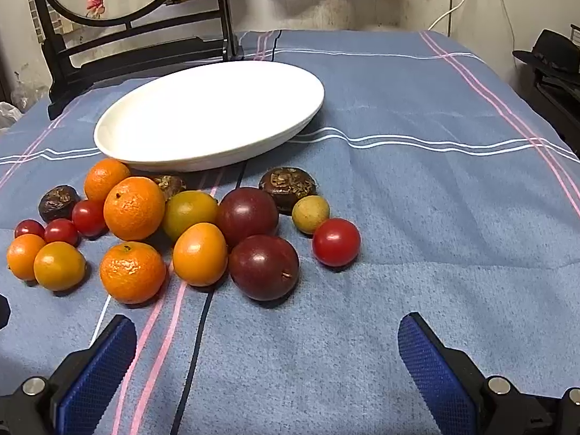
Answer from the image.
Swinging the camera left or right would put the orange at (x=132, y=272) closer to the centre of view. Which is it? left
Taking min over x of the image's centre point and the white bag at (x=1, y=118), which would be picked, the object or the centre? the object
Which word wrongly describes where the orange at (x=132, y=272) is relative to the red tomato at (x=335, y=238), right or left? right
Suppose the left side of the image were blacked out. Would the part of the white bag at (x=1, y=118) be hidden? yes
